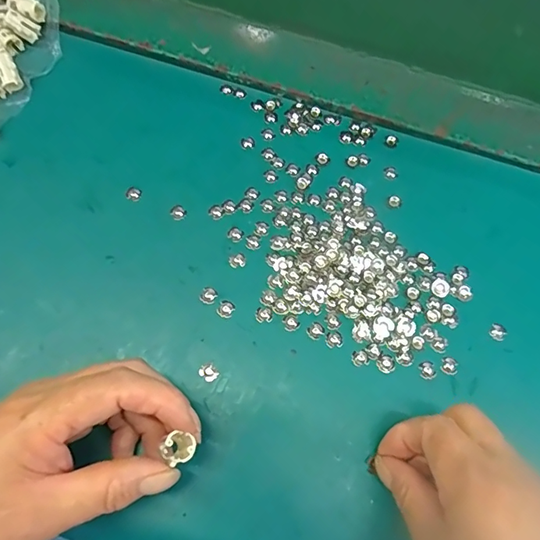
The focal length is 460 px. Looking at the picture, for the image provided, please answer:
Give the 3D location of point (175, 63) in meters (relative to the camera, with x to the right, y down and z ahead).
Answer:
(-0.070, -0.152, 0.341)

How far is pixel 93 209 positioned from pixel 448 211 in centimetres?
23.6

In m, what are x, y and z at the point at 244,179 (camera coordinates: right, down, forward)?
(-0.018, -0.062, 0.316)

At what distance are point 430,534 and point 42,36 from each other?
0.402m

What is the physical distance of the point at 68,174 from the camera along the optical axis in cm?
30.8

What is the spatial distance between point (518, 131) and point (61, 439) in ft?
1.117

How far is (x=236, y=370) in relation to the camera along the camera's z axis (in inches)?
10.67

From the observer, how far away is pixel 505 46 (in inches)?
14.77

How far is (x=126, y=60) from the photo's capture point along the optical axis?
1.106 ft

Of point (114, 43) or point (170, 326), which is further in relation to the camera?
point (114, 43)

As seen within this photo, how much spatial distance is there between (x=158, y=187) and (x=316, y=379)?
6.40 inches

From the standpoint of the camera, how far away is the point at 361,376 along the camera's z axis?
0.902 ft

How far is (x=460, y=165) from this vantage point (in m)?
0.325

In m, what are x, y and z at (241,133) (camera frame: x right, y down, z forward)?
(-0.020, -0.097, 0.330)

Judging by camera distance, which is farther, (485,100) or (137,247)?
(485,100)

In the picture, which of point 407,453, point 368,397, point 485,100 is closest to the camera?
point 407,453

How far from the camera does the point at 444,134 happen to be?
328mm

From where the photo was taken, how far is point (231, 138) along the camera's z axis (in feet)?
1.082

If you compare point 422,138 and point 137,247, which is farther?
point 422,138

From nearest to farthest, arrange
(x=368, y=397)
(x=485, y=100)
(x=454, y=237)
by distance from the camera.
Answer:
(x=368, y=397) → (x=454, y=237) → (x=485, y=100)

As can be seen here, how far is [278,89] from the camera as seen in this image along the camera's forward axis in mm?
338

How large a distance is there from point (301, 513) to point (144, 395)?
11.6cm

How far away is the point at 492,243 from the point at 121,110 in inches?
10.61
